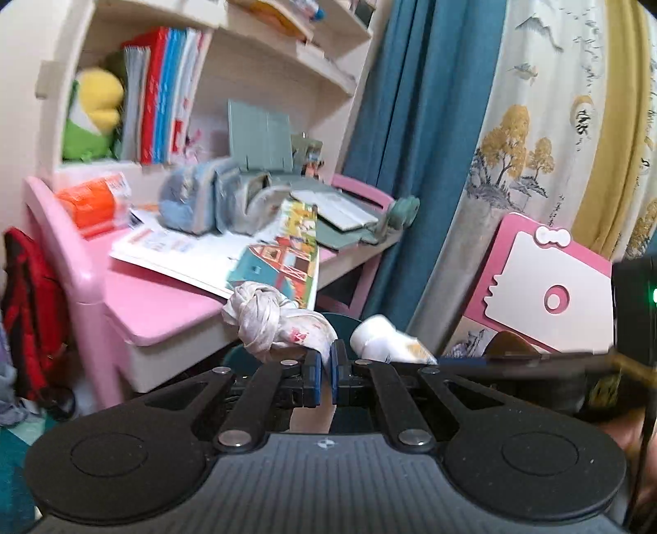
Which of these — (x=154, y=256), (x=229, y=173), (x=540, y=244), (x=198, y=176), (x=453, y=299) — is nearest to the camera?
(x=154, y=256)

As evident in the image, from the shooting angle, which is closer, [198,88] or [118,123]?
[118,123]

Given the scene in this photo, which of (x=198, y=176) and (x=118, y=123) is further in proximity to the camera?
(x=118, y=123)

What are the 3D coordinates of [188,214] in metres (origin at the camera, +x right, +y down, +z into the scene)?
(-0.202, -0.086, 0.419)

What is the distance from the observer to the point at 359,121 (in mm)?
1247

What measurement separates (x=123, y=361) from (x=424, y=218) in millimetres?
1178

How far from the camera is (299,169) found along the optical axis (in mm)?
1222

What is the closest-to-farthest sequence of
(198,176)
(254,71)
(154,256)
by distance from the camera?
(154,256) → (198,176) → (254,71)

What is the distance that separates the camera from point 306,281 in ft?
1.462

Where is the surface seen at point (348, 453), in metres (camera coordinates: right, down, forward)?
(0.005, 0.037, 0.055)

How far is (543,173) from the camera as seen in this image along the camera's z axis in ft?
3.173

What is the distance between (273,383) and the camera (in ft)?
0.283

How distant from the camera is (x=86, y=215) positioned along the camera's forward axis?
36.6cm

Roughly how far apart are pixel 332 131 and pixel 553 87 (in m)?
1.012

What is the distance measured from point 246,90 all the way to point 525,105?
3.376 ft

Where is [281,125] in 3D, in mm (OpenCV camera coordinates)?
(-153, -518, 994)

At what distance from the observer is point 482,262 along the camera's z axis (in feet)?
3.689

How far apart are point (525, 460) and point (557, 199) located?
4.380 feet

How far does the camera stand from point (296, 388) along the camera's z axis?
9.5cm

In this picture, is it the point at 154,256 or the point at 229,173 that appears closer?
the point at 154,256

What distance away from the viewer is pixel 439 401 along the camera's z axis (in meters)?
0.074

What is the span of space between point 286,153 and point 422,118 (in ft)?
1.872

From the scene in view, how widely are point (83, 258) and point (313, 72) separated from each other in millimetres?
1043
